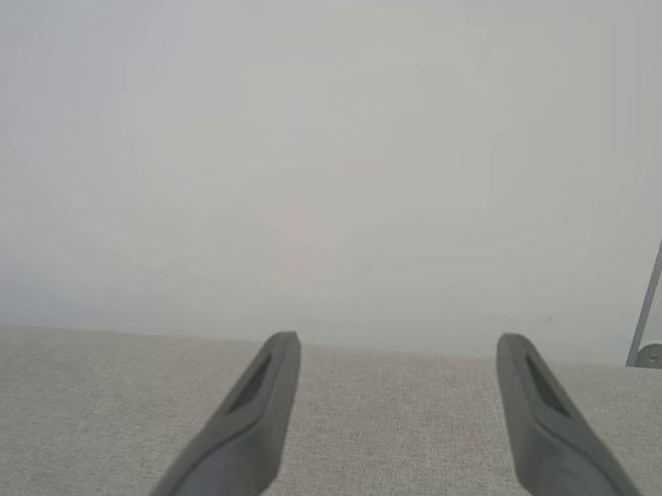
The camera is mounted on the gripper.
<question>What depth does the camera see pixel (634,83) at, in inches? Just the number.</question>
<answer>18.1</answer>
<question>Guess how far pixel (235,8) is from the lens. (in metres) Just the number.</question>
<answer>0.512</answer>
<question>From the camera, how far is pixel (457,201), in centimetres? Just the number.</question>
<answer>52.7</answer>
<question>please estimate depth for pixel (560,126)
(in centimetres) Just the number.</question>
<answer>48.5</answer>
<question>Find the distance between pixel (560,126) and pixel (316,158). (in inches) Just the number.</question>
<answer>9.8</answer>
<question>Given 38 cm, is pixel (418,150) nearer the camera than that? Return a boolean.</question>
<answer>false</answer>
